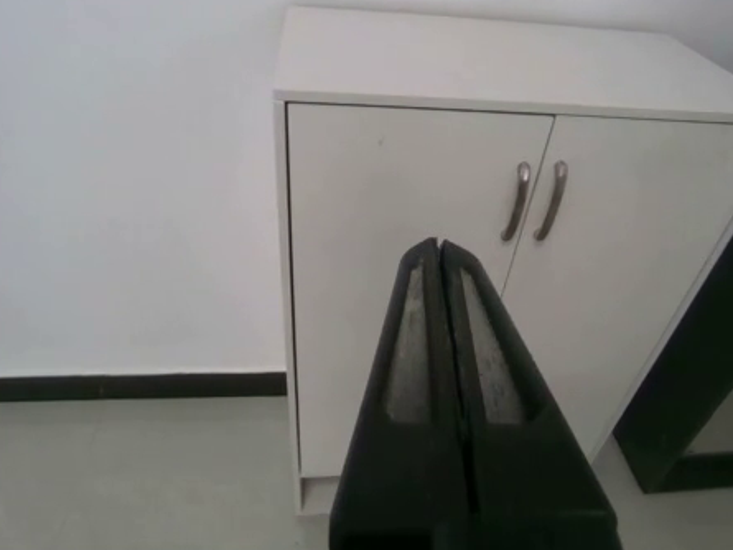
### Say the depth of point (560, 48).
285 millimeters.

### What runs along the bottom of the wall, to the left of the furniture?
A dark baseboard.

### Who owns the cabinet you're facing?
I can't tell who owns it from this photo.

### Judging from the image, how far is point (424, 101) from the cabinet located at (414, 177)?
34 millimeters.

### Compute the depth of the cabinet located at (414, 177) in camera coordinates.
237 millimeters.

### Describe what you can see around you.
A white two-door cabinet with curved metal handles stands against a pale wall, on a light grey floor. My dark gripper fingers point toward it, closed together. A dark baseboard runs along the wall to the left, and part of a black frame-like object is visible at the right edge.

